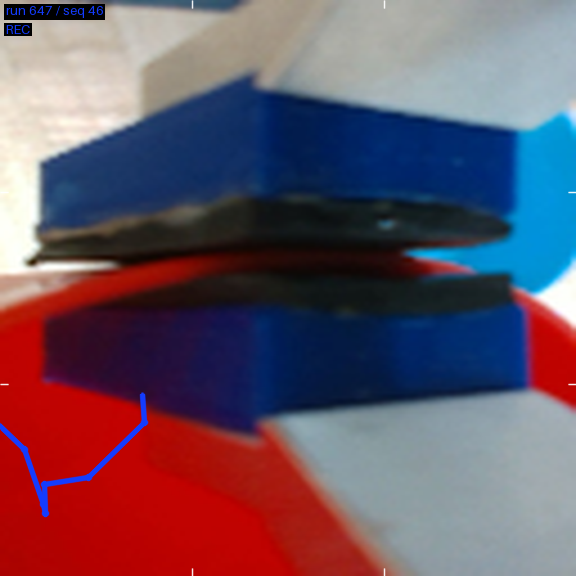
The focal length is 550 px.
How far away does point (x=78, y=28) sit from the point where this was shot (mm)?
241 millimeters
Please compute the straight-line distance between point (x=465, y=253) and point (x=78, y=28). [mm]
166 millimeters
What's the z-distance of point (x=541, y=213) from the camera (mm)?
265 millimeters
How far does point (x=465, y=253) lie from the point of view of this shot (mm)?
272 millimeters
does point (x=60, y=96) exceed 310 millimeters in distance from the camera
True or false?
False
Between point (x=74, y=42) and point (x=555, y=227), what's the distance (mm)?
180 millimeters
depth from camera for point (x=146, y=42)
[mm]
247 millimeters
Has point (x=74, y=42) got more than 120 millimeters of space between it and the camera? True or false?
True
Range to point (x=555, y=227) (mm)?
260 millimeters
